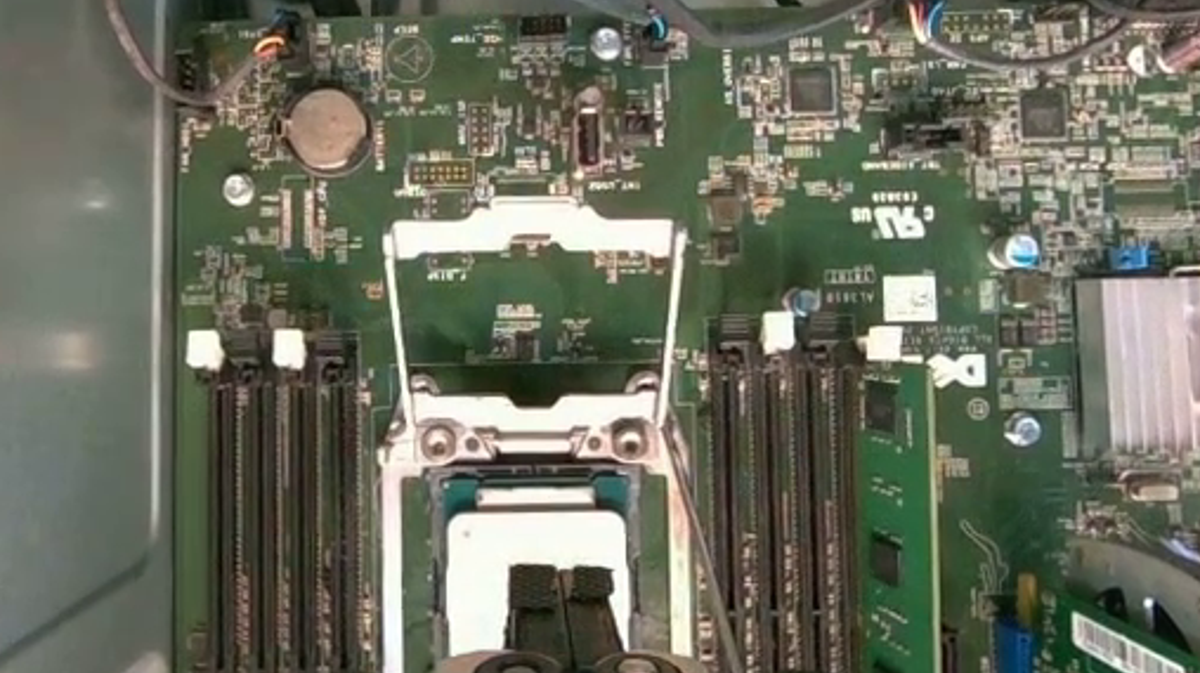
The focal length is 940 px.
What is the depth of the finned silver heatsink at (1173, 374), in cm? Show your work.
Actual size ≈ 4.1 cm
Endpoints: (1171, 277), (1176, 451)
Size in pixels = √((1176 − 1171)² + (451 − 277)²) = 174 px
Distance = focal length × actual size ÷ size in pixels = 940 × 4.1 ÷ 174 = 22.1 cm
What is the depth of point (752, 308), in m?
0.23
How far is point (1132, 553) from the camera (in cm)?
18.6
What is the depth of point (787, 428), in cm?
22.9
